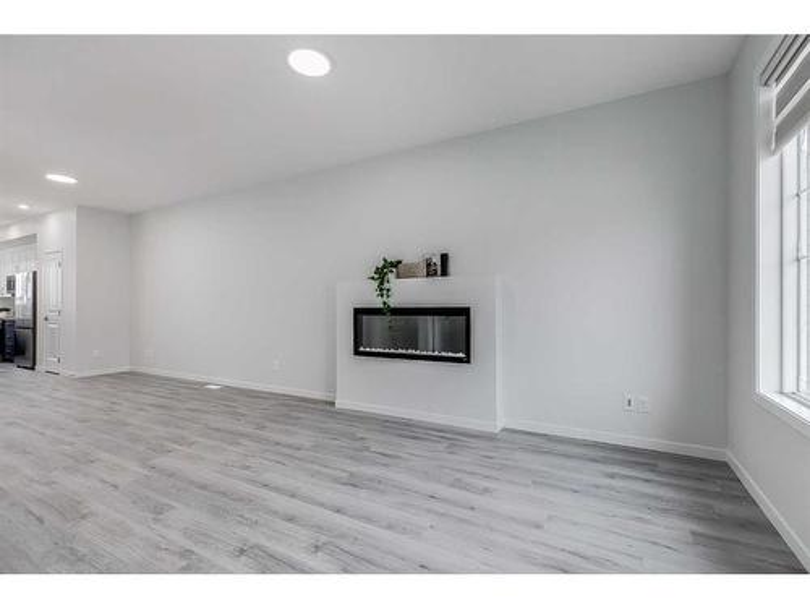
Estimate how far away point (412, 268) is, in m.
3.545
